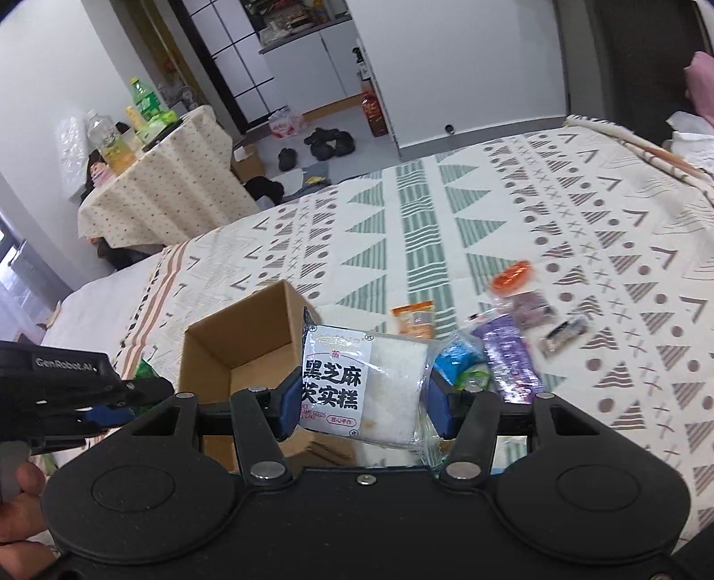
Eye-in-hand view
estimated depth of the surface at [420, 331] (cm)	34.5
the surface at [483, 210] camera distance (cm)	46.3
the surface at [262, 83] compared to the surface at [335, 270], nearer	surface at [335, 270]
